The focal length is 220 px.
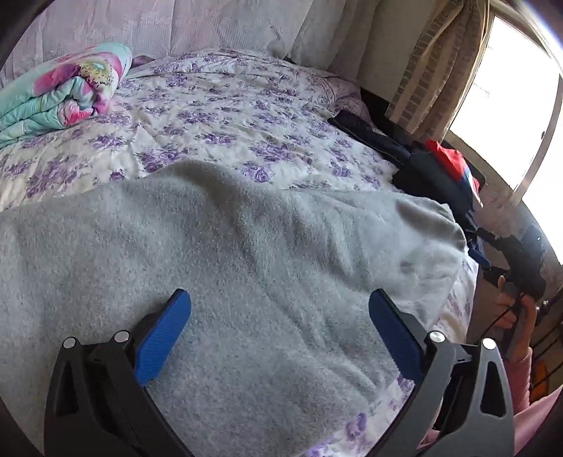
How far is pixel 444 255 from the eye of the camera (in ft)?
0.733

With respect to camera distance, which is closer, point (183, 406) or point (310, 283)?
point (183, 406)

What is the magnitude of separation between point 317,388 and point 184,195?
151 mm

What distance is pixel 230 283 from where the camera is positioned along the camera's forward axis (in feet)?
0.424

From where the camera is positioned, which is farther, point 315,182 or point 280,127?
point 280,127

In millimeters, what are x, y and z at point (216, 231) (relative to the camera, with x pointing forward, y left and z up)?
(141, 42, 1)

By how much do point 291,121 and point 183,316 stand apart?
1.569 feet

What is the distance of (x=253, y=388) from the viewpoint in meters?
0.091

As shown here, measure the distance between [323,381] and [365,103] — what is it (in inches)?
45.25

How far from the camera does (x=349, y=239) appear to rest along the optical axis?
19.3 cm

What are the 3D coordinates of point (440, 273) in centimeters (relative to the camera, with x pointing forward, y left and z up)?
(19.9, -18.9, -4.8)

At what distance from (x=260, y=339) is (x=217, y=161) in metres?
0.209

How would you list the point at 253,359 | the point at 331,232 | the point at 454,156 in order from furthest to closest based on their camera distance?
the point at 454,156, the point at 331,232, the point at 253,359

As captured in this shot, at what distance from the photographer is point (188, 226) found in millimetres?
134

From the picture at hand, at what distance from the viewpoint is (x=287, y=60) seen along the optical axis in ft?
2.207

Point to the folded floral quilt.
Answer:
[59, 94]

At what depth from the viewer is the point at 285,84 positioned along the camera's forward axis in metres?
0.617

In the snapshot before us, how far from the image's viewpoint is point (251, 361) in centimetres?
10.2
